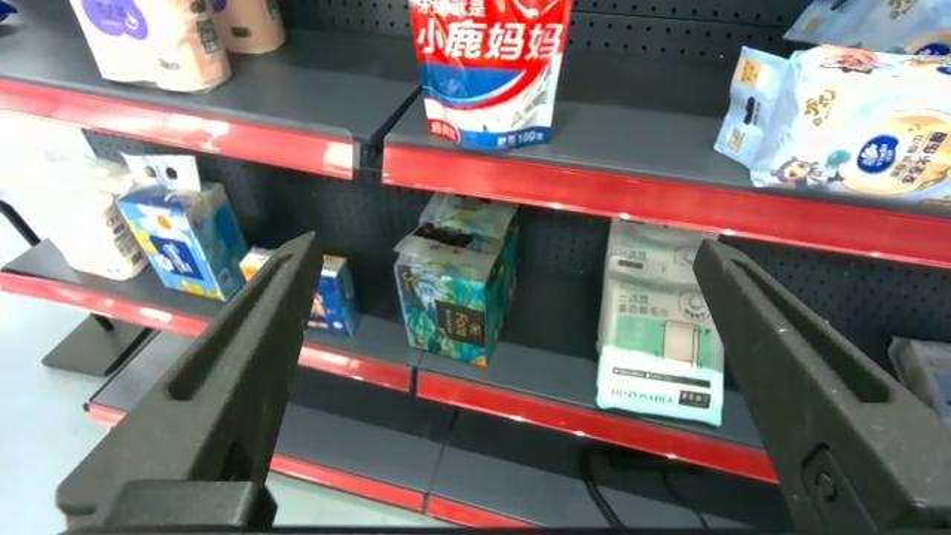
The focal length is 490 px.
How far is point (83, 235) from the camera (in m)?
0.817
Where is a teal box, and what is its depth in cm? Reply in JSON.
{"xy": [183, 223], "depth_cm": 72.6}
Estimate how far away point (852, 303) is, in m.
0.811
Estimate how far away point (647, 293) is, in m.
0.737
